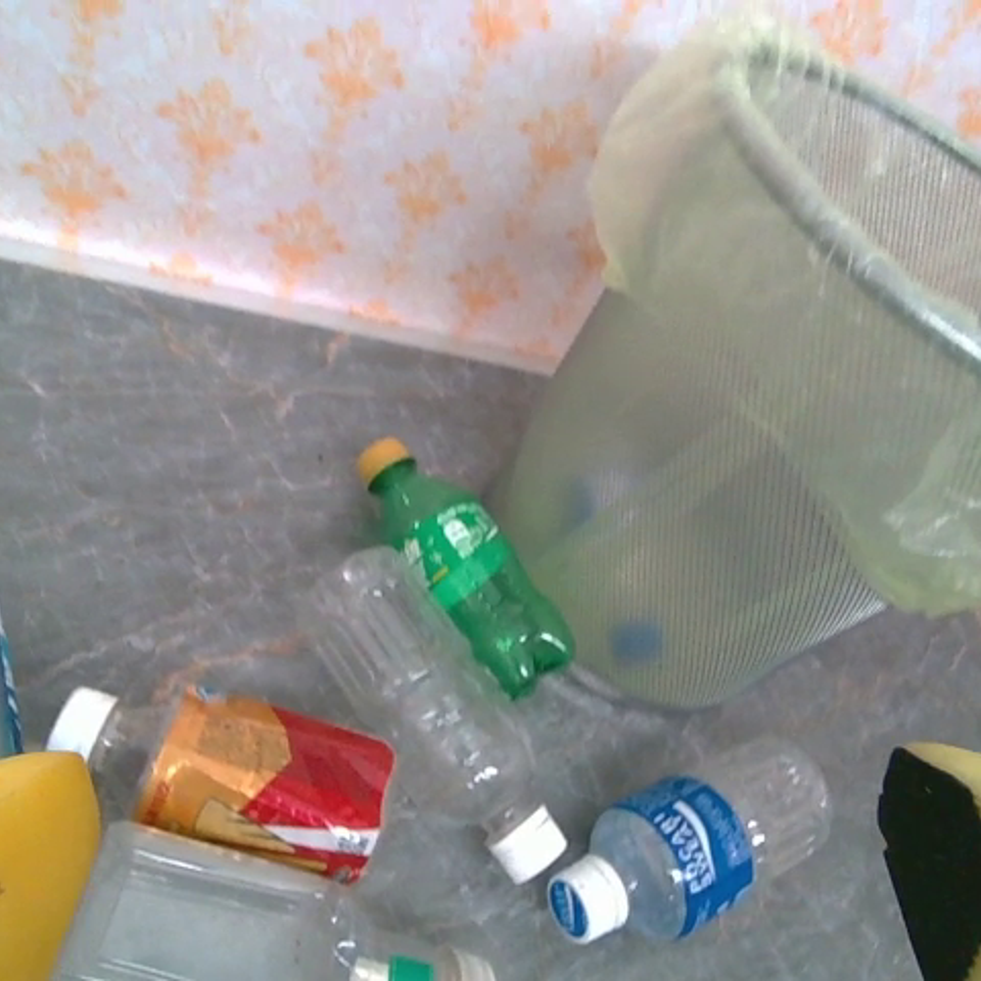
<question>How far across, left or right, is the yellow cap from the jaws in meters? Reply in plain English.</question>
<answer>Roughly 0.056 meters left.</answer>
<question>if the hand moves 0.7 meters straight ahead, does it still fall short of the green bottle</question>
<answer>no</answer>
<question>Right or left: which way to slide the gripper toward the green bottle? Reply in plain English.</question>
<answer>The answer is left.</answer>
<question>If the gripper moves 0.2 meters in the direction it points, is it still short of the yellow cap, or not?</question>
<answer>yes</answer>
